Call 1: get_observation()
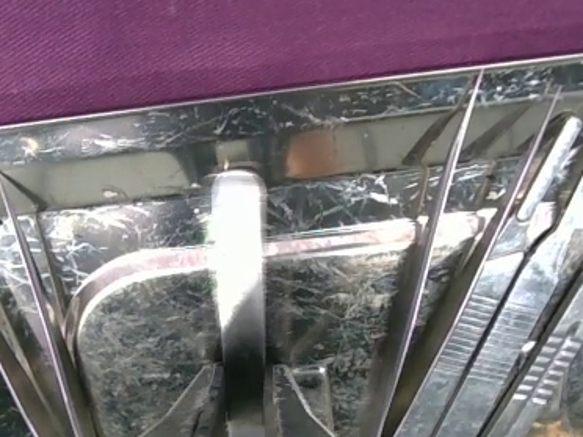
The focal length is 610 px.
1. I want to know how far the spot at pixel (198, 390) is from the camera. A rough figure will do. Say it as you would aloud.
twelve centimetres
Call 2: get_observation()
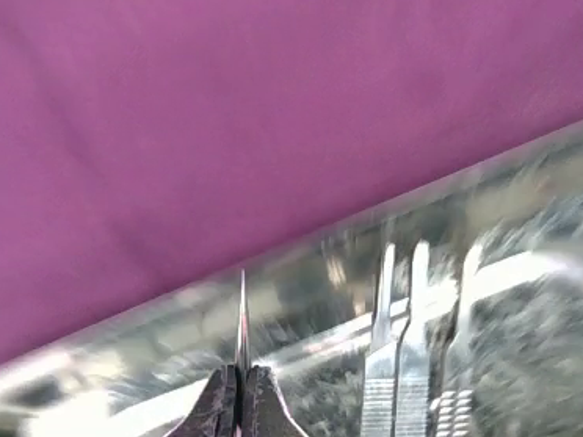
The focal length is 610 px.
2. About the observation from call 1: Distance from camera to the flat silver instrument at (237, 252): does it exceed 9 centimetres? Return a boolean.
true
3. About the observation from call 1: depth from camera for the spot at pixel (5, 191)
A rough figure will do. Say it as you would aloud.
thirteen centimetres
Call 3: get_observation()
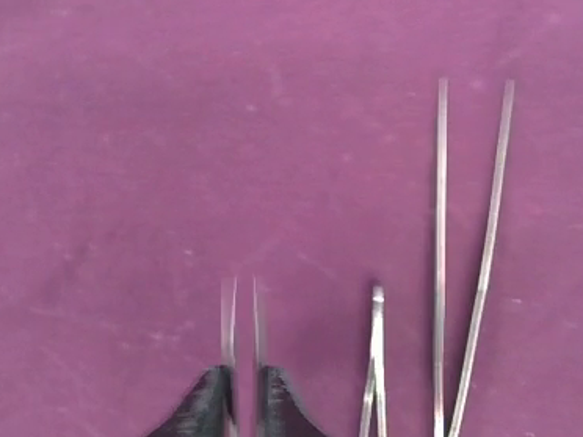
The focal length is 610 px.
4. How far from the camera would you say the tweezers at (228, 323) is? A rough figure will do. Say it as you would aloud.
nineteen centimetres
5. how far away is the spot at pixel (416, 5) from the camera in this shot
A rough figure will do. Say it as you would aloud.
seventeen centimetres
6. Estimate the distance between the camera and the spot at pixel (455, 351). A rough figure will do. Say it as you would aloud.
eighteen centimetres
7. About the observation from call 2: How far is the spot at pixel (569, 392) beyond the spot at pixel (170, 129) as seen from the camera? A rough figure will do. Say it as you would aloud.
three centimetres
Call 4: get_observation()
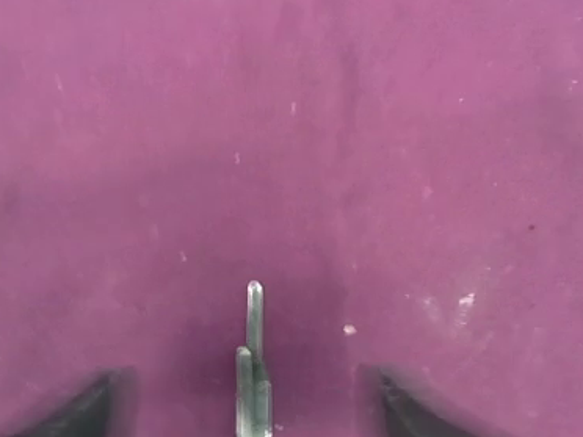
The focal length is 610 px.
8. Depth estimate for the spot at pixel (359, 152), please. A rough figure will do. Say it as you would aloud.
eighteen centimetres
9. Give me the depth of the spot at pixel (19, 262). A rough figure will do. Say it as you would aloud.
seventeen centimetres
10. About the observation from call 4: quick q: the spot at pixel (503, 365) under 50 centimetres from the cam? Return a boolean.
true
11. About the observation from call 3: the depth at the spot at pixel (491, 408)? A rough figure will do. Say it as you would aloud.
eighteen centimetres
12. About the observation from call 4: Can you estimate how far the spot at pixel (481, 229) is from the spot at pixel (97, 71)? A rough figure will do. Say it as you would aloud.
twelve centimetres
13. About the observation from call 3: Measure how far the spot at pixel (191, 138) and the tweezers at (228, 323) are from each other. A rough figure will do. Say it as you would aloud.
six centimetres
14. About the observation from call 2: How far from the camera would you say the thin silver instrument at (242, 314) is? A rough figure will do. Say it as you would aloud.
eighteen centimetres
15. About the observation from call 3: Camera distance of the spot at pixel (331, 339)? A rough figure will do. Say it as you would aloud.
eighteen centimetres
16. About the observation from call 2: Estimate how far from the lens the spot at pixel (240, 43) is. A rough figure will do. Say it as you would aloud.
fifteen centimetres
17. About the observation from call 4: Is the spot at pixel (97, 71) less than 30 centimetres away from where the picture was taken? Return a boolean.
true
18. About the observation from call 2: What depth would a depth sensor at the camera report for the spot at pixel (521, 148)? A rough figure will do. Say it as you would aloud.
seventeen centimetres
